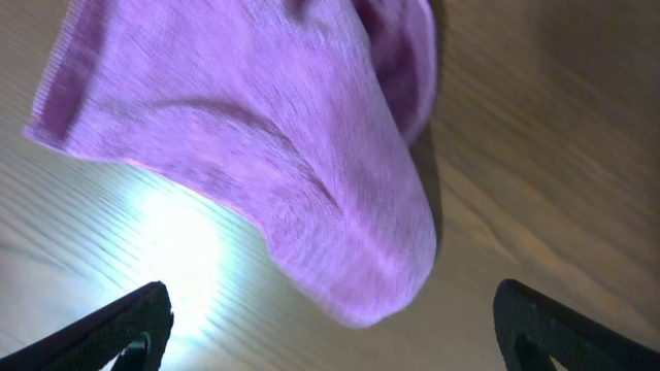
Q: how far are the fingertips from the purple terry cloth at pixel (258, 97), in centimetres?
About 16.4 centimetres.
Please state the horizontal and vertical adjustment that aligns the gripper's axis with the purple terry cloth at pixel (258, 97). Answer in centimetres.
4.7 centimetres left, 3.1 centimetres up.
